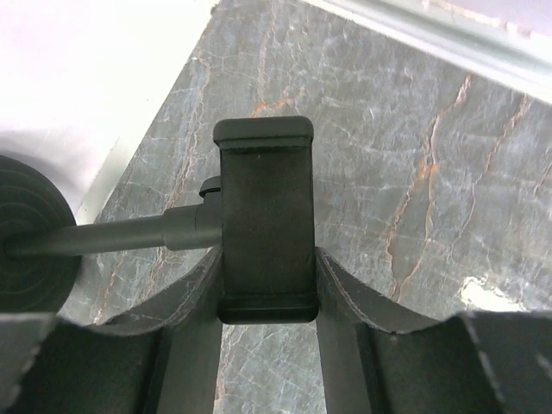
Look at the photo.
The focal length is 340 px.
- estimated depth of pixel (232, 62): 216 millimetres
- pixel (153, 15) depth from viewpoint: 230 millimetres
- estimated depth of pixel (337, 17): 195 millimetres
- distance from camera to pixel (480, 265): 159 millimetres
